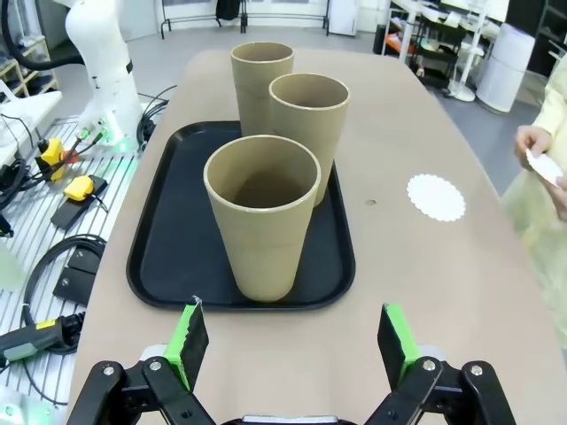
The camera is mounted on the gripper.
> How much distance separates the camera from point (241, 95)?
417 millimetres
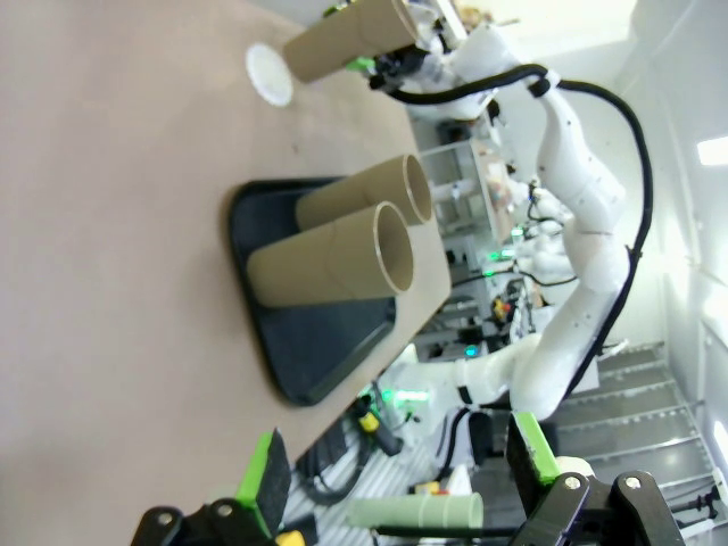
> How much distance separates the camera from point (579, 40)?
3196 millimetres
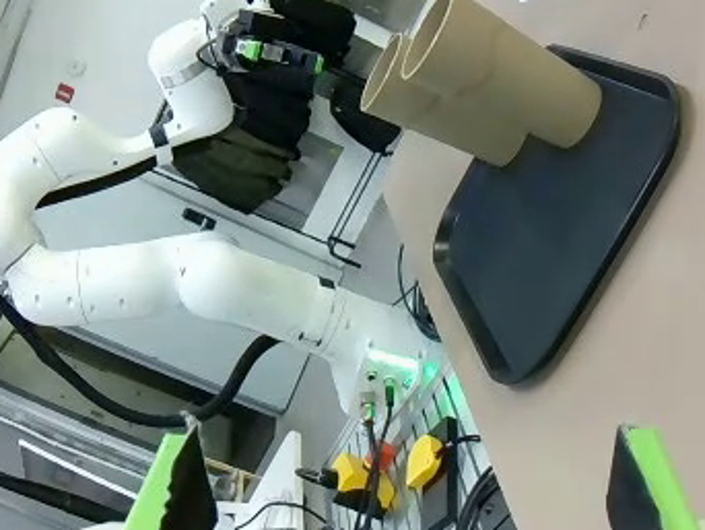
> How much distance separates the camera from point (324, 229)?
4703 millimetres
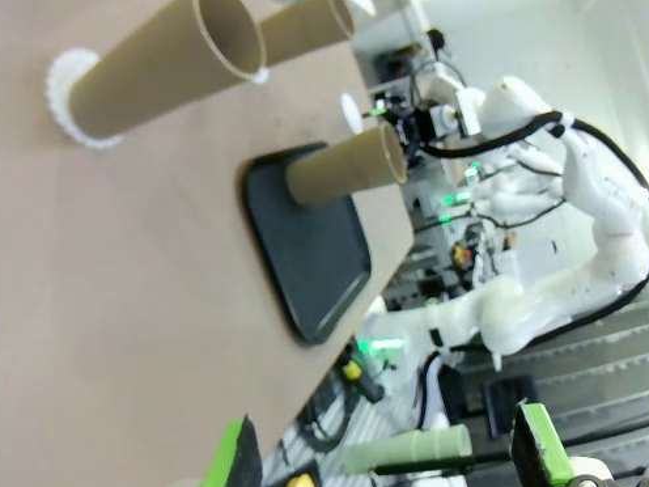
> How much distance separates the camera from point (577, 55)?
4563 millimetres
